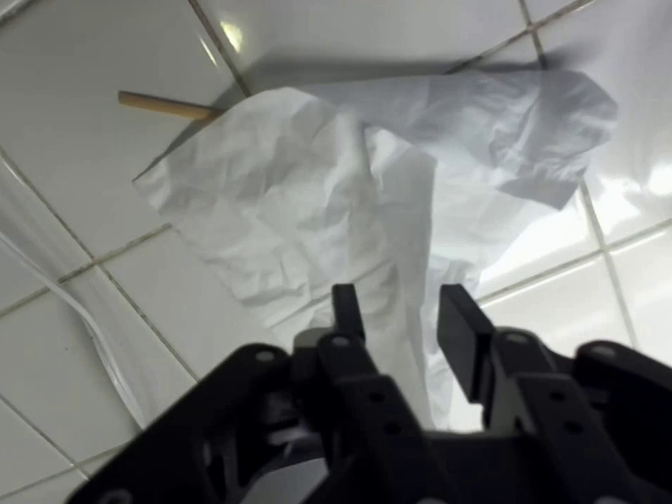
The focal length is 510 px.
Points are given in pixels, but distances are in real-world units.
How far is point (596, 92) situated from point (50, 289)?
266mm

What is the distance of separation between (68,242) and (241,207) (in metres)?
0.091

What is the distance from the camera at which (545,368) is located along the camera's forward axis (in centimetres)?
11.6

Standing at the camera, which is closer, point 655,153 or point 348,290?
point 348,290

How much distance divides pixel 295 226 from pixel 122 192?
8.4cm

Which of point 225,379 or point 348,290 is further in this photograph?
point 348,290

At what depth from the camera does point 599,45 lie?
0.211 m

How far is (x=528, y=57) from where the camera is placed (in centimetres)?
21.2

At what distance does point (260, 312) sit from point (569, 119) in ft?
0.553

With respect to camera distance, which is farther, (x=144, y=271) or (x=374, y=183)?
(x=144, y=271)

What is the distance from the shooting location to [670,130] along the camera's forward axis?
228mm

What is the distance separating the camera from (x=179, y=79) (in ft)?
0.701

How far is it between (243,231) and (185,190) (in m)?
0.033

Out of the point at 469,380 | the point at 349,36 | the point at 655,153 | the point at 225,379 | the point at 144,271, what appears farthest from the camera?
the point at 144,271

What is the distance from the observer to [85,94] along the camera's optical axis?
216 mm

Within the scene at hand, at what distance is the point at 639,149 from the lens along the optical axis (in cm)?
23.2

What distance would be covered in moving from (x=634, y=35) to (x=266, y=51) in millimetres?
145

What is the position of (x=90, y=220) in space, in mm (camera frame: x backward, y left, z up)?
(-245, 120, 15)

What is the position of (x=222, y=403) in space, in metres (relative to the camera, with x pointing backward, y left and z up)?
(-0.101, 0.023, -0.030)

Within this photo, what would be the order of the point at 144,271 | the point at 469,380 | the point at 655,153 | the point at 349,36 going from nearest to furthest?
the point at 469,380 < the point at 349,36 < the point at 655,153 < the point at 144,271

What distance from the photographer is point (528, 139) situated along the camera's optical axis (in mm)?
210

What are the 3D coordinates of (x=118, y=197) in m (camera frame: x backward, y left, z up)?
(-0.239, 0.104, 0.026)

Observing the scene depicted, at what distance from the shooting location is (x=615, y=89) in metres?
0.219
